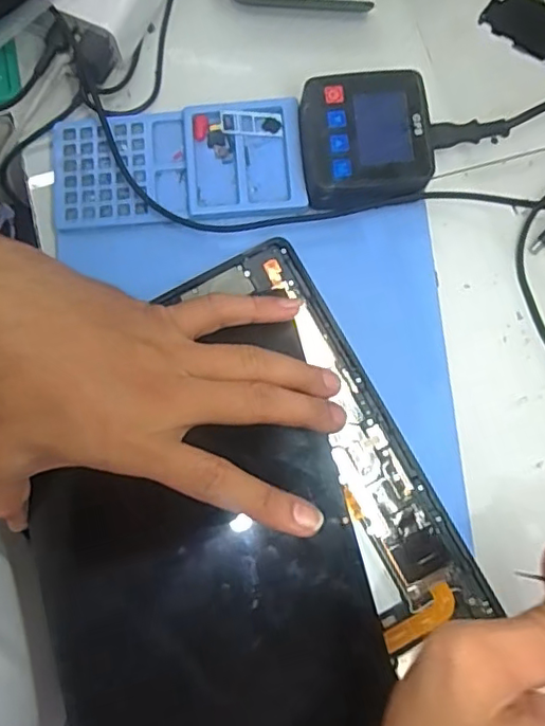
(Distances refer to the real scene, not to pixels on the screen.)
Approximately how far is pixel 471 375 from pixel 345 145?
151 millimetres

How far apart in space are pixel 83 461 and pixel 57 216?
6.28 inches

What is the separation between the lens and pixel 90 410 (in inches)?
10.47

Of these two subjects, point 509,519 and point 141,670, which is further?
point 509,519

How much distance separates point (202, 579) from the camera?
1.063 feet

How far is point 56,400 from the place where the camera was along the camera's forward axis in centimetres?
26.4

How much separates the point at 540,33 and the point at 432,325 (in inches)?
7.98

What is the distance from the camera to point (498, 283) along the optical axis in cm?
37.6

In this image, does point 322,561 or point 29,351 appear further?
point 322,561

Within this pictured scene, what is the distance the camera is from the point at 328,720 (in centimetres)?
31.7

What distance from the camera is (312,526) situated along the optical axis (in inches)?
10.62

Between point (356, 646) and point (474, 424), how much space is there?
13.7cm

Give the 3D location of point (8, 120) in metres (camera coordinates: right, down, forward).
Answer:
(-0.170, -0.157, 0.382)

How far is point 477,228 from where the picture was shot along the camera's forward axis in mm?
377

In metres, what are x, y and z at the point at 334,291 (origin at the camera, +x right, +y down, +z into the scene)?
(0.036, -0.043, 0.366)

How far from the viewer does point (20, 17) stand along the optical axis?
33.5 cm

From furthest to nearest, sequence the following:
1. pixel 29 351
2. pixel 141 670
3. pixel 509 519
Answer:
pixel 509 519, pixel 141 670, pixel 29 351

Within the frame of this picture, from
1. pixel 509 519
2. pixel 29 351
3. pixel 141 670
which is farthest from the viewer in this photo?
pixel 509 519

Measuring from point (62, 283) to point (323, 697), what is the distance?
241 millimetres

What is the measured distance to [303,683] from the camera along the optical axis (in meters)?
0.32

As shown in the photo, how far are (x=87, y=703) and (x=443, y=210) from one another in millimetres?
336

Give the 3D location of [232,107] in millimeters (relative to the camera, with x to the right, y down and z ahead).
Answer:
(-24, -154, 364)
